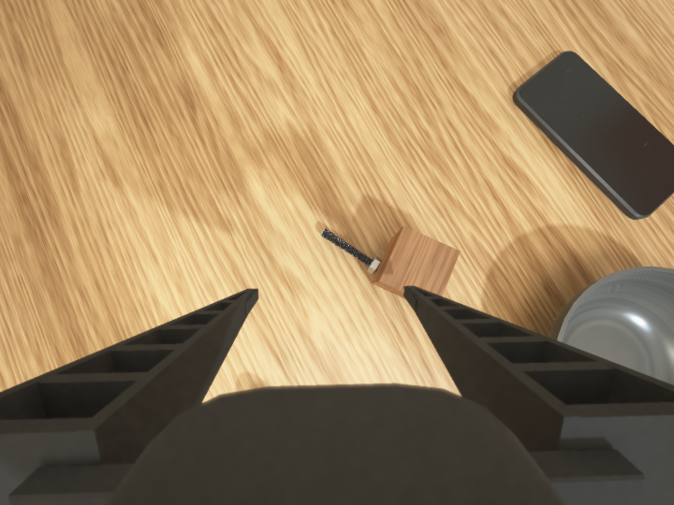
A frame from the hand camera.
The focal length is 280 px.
viewer distance to the phone at column 600, row 134	9 inches
the cube at column 416, row 264 vs the bolt at column 352, row 251 nearer	the cube
the spot at column 388, row 329 camera range	8 inches
distance between the spot at column 388, row 329 and the phone at column 600, row 134	10 inches
